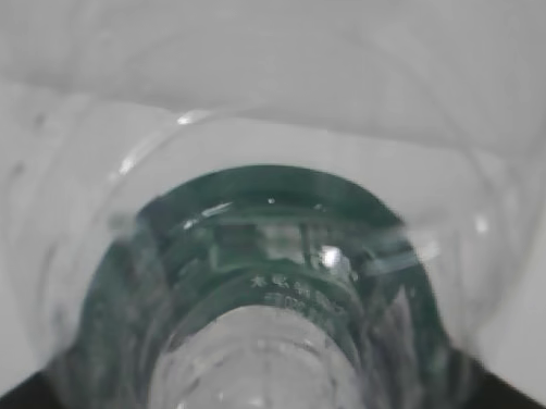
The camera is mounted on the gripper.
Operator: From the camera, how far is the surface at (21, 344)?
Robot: Somewhere near 251 mm.
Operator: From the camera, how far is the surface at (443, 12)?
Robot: Somewhere near 358 mm.
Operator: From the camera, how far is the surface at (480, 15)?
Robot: Somewhere near 361 mm.
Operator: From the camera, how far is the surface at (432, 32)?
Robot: Somewhere near 367 mm.
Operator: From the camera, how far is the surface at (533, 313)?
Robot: Somewhere near 311 mm.
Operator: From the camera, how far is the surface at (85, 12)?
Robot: Somewhere near 350 mm.
